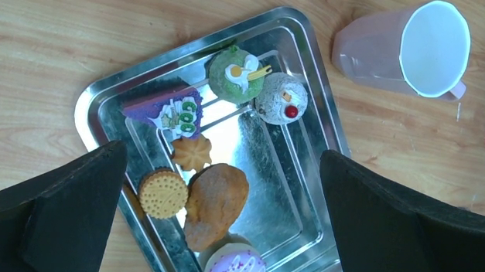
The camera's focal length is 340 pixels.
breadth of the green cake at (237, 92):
5.5 cm
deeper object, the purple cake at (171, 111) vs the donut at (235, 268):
the donut
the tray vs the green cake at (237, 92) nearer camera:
the green cake
